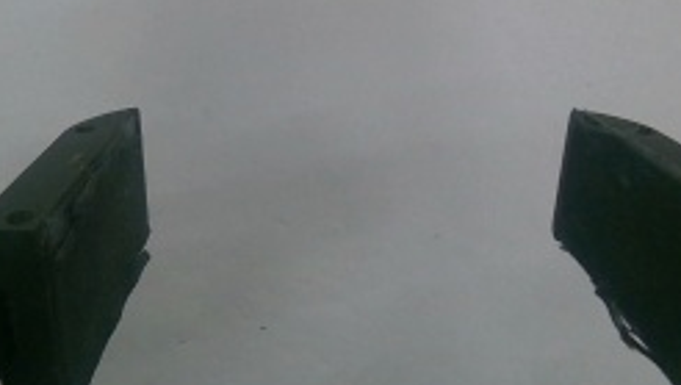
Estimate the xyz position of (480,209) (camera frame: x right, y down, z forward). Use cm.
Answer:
(3.3, 0.4, 14.8)

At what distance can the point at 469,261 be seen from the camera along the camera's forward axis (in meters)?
0.14

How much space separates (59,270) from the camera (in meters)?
0.07

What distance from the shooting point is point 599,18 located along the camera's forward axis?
0.18m

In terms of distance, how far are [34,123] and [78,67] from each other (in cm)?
1.8

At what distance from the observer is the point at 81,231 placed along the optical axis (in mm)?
73

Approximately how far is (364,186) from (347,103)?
0.073ft

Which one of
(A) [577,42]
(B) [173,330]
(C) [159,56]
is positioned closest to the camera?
(B) [173,330]

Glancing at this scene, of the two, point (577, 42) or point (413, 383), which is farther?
point (577, 42)

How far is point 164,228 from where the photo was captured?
13.3 cm

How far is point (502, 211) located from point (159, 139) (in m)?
0.08

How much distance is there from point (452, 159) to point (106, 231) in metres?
0.09

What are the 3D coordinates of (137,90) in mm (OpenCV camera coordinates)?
(-50, -25, 143)

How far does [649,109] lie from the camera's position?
168mm

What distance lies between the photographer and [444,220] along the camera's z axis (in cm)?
14.6

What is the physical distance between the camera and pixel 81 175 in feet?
0.24

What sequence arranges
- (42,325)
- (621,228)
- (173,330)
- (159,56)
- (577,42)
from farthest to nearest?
(577,42)
(159,56)
(173,330)
(621,228)
(42,325)

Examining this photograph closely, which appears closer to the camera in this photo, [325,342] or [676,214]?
[676,214]

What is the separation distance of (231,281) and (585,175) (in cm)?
7.5

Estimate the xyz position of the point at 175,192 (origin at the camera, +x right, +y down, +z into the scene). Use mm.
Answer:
(-38, 0, 136)

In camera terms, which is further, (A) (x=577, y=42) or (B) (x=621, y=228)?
(A) (x=577, y=42)

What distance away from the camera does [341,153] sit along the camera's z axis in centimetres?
14.7
